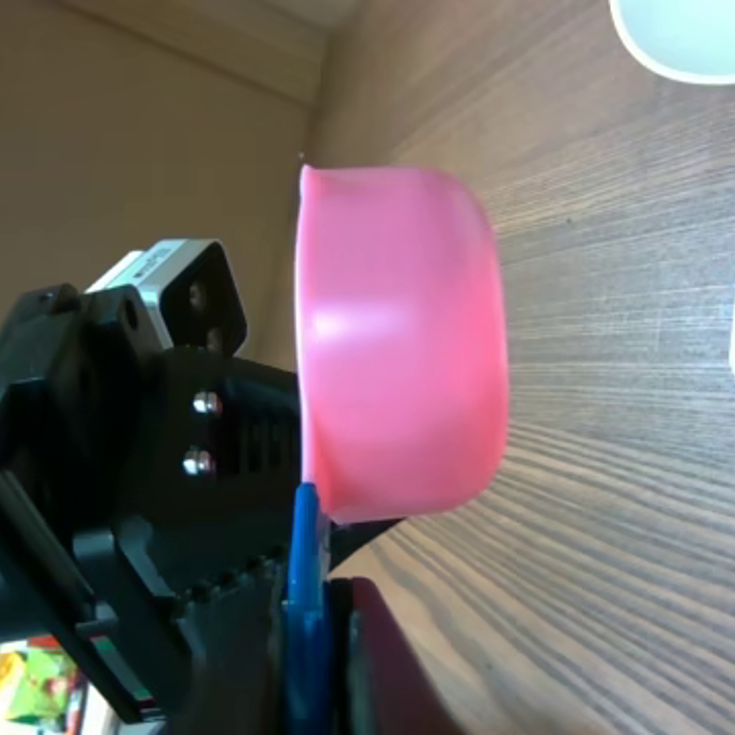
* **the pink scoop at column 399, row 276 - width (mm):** 36
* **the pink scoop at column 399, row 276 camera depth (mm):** 111
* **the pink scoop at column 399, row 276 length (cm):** 6
